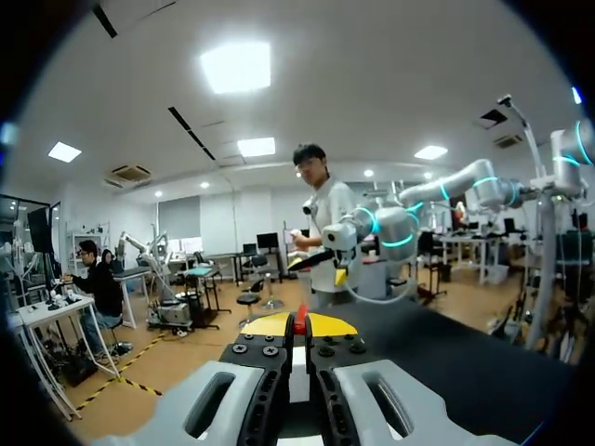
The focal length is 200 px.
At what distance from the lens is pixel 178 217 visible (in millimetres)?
5169

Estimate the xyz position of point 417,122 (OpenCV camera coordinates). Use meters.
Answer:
(1.810, -1.680, 2.348)

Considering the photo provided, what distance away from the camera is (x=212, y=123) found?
2100mm

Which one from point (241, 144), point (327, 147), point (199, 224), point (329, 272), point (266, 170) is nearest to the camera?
point (329, 272)

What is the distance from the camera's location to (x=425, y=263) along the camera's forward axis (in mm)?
4041

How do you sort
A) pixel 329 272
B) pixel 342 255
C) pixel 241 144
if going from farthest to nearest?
pixel 241 144 > pixel 329 272 > pixel 342 255

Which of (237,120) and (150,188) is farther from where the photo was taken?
(150,188)

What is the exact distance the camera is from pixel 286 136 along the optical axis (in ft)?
9.283

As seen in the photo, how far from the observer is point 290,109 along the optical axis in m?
2.118

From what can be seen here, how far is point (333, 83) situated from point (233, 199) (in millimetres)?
4251

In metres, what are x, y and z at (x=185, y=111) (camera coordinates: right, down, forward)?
(-1.355, -1.383, 1.688)

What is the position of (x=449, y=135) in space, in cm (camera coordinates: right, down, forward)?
(274.6, -176.1, 258.1)

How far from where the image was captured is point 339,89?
1.772 meters

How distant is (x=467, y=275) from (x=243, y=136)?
475.3cm

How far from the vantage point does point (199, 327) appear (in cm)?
208.6

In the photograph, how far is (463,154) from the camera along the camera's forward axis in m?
3.412

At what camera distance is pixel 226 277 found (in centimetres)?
502.9

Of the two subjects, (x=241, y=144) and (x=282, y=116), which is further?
(x=241, y=144)

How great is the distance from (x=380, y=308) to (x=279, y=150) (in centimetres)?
325.6

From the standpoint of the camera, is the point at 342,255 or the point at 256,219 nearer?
the point at 342,255

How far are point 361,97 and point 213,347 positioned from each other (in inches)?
129.51

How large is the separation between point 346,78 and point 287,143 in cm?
167.5

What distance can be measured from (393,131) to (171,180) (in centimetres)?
446.4
